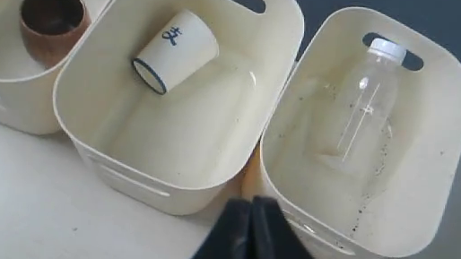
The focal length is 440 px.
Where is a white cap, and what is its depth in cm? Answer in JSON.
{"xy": [392, 51], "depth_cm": 49.1}
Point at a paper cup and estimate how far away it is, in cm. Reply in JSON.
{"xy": [185, 45], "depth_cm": 51.1}
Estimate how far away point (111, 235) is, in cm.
46.8
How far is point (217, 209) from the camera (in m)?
0.502
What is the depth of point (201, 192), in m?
0.367
